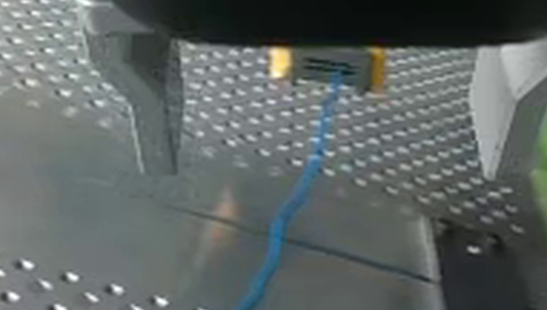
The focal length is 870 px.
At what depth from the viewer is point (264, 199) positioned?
474 mm

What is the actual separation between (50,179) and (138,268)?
0.07 m

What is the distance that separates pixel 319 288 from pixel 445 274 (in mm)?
76

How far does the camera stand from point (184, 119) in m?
0.51

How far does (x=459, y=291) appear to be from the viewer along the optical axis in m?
0.45

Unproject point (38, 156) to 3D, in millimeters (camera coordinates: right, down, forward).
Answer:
(-120, 1, 444)

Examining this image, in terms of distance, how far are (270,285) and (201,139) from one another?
11.5 cm

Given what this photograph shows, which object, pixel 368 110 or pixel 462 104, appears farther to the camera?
pixel 462 104

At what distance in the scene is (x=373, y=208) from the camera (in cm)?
50.0

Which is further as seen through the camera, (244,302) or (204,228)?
(204,228)

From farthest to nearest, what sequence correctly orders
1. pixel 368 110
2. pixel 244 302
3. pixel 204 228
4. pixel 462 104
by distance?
1. pixel 462 104
2. pixel 368 110
3. pixel 204 228
4. pixel 244 302

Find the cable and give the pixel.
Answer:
(282,219)

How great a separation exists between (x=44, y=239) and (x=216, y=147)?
13.1cm

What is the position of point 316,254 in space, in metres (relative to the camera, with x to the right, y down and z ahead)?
(0.022, 0.051, 0.450)

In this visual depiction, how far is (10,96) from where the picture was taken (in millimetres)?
477

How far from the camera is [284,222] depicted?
0.46 meters

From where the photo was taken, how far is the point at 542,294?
482 millimetres

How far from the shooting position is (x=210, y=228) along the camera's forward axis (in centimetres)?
44.0

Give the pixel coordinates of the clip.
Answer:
(327, 67)
